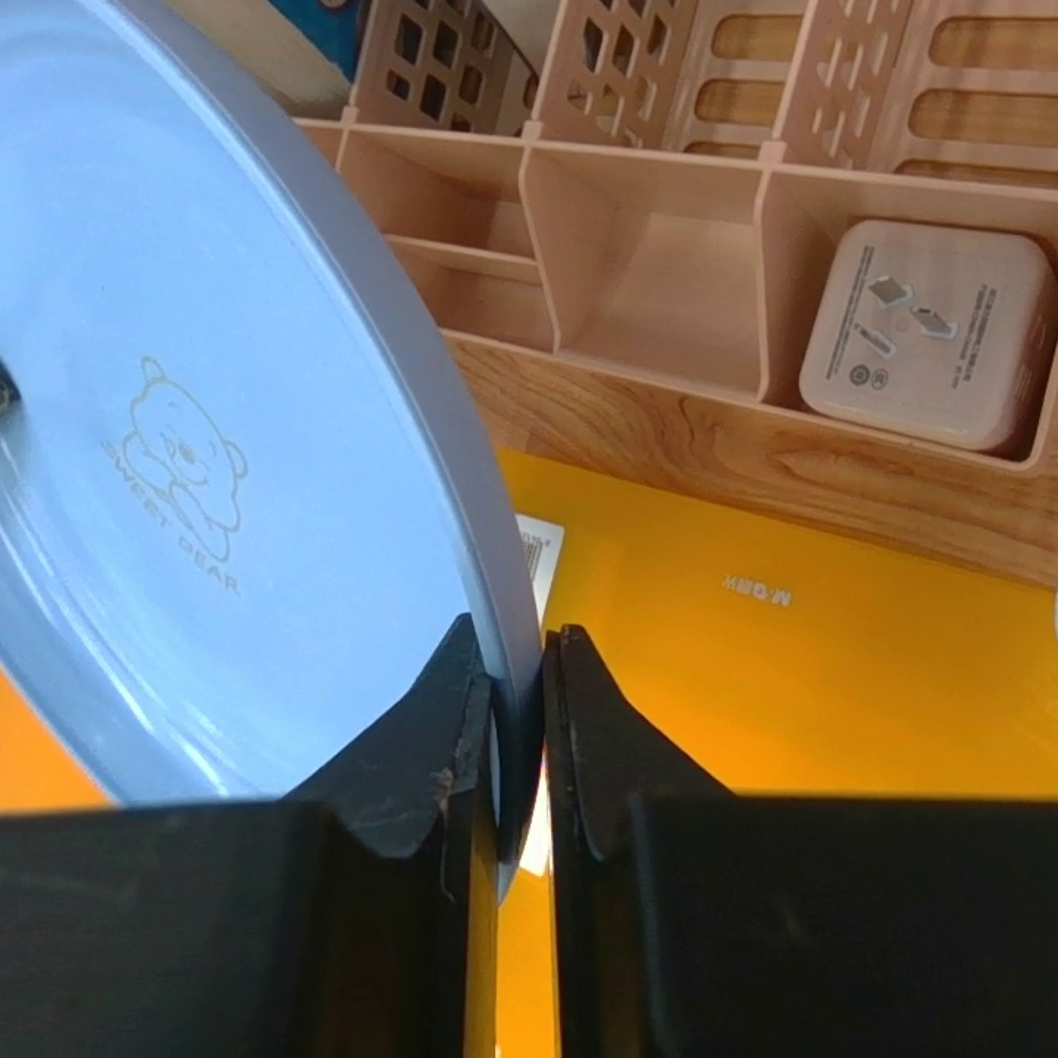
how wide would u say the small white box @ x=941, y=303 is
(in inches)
Just about 2.5 in.
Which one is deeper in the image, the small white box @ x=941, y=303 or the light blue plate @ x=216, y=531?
The small white box is farther.
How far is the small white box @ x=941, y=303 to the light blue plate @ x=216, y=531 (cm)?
Approximately 19.9 cm.
